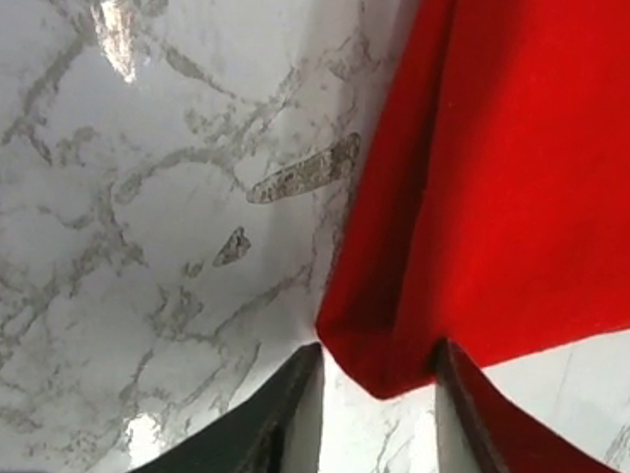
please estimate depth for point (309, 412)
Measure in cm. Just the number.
11.9
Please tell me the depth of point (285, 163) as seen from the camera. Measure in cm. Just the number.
13.3
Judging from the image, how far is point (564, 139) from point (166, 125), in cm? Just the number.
8.7
